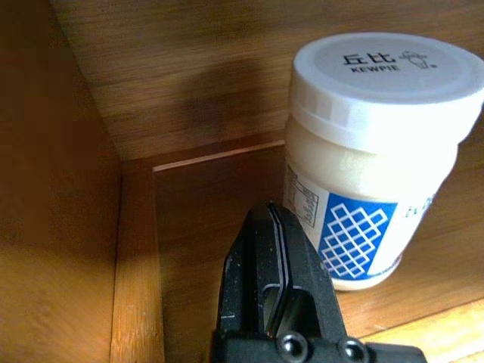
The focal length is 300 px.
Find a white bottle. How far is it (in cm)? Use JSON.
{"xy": [386, 103], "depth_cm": 8.0}
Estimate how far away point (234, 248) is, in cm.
8.2
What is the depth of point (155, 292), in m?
0.153
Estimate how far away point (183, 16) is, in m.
0.170
